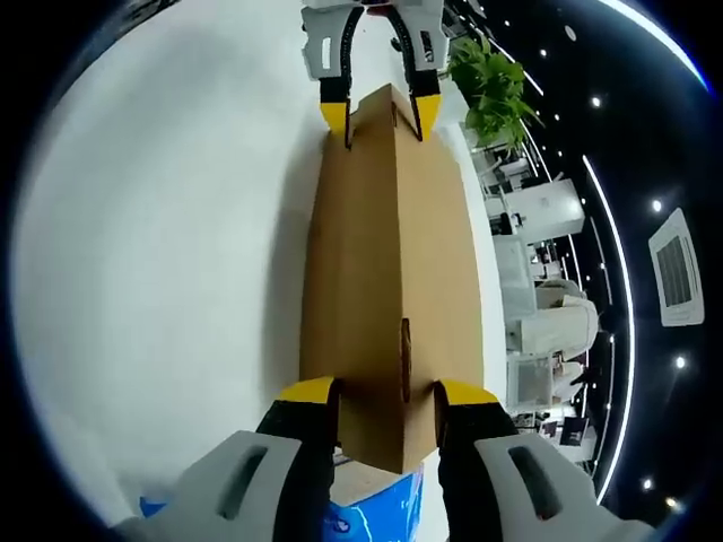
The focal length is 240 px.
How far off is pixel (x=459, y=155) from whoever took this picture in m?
Approx. 0.780 m.
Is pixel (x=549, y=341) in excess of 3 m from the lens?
No.
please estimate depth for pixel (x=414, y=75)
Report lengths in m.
Approx. 0.128 m.
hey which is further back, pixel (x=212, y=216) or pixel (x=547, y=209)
Pixel (x=547, y=209).
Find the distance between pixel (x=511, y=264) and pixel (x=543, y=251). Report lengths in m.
Approx. 5.469 m.
